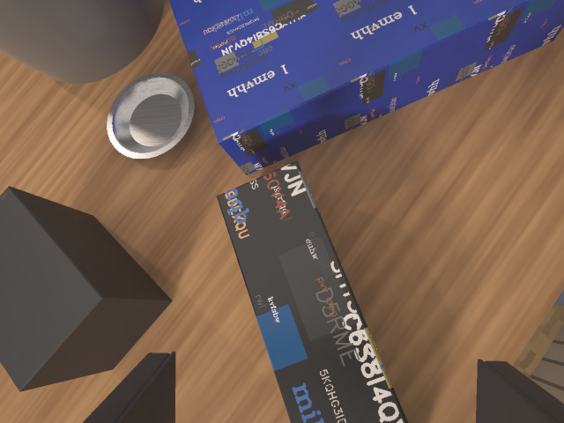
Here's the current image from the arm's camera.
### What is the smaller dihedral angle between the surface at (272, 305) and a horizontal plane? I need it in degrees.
About 0°

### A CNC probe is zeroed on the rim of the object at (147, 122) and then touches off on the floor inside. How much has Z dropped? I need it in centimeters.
About 0.6 centimeters

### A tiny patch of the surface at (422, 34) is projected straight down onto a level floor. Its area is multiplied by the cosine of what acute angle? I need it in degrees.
About 0°

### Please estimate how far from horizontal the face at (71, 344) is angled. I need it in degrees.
About 90°

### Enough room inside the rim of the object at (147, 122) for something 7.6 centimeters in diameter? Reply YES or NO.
NO

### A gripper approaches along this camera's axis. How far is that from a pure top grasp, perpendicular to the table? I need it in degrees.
About 19°

